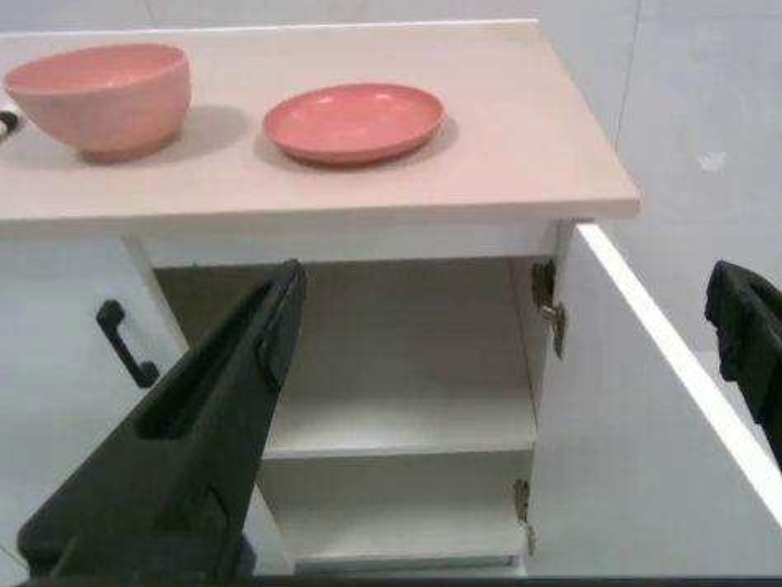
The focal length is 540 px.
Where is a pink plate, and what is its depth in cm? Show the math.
Location: (352, 124)
Opposite edges: (264, 124), (439, 124)
Size in pixels = 439 - 264 = 175 px
True size: about 16.3 cm
Distance from the camera = focal length * true size / size in pixels = 540 * 16.3 / 175 = 50.3 cm
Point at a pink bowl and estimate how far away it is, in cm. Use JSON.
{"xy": [103, 94], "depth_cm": 42.2}
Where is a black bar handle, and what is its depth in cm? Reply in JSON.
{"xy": [142, 371], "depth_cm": 51.8}
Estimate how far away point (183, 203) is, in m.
0.42
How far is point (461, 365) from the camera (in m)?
0.76
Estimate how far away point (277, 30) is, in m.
0.85
